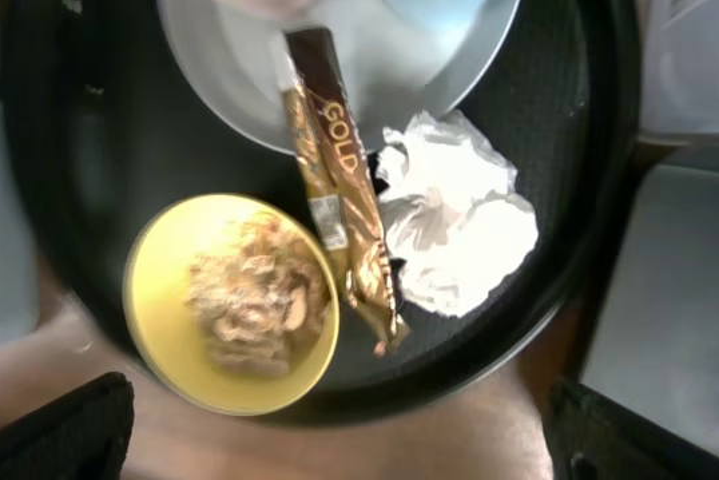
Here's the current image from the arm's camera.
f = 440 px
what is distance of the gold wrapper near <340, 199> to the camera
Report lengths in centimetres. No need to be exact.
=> Roughly 22 cm.
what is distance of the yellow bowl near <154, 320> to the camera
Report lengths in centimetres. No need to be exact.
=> Roughly 26 cm.
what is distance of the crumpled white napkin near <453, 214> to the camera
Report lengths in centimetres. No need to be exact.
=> Roughly 20 cm.
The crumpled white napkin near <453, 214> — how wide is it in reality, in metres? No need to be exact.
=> Roughly 0.06 m.
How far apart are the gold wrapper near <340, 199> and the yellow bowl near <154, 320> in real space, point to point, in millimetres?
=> Roughly 135 mm.
